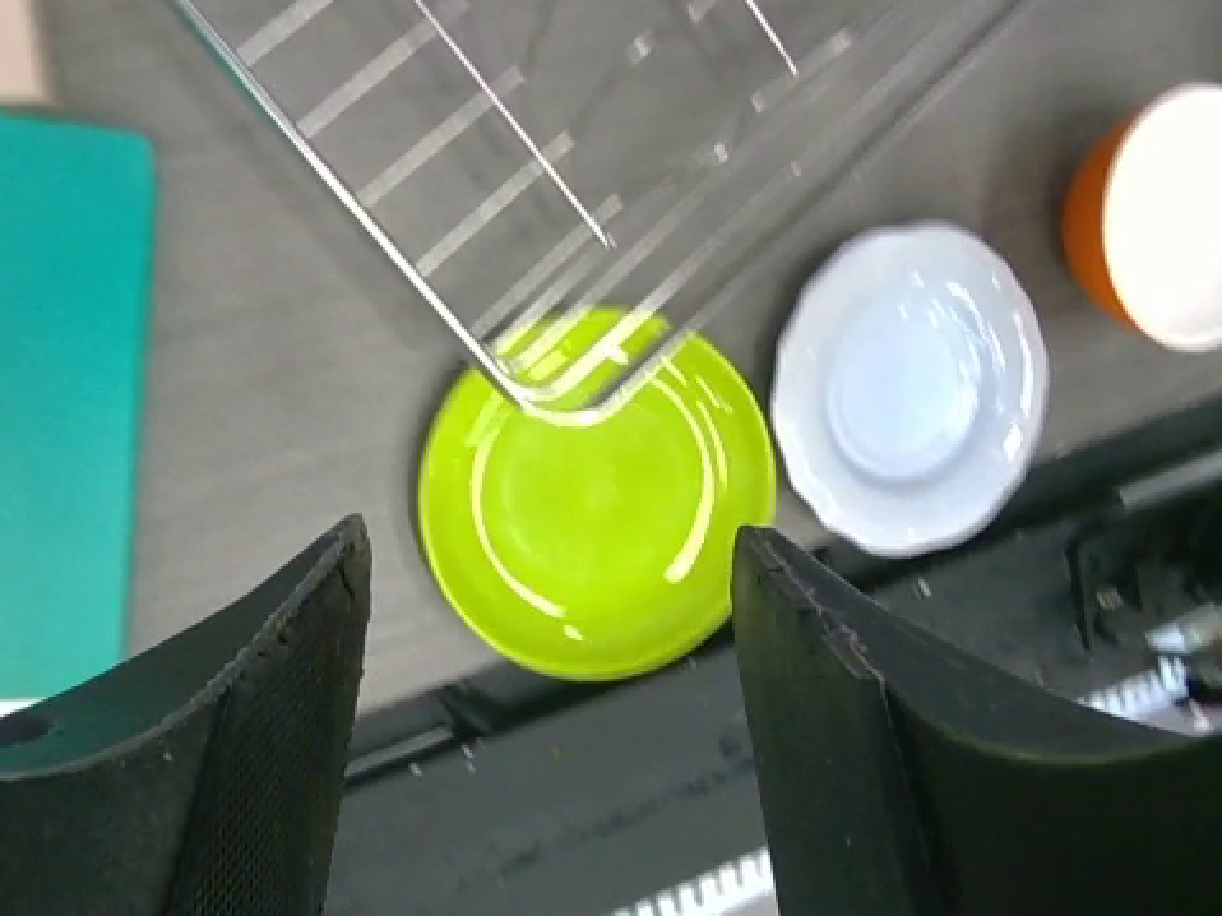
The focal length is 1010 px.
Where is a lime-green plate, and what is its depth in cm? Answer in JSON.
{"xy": [577, 544], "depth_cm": 42.2}
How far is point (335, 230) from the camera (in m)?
0.378
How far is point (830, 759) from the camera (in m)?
0.095
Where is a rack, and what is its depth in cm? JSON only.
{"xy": [572, 42], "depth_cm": 40.1}
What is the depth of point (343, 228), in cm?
37.9
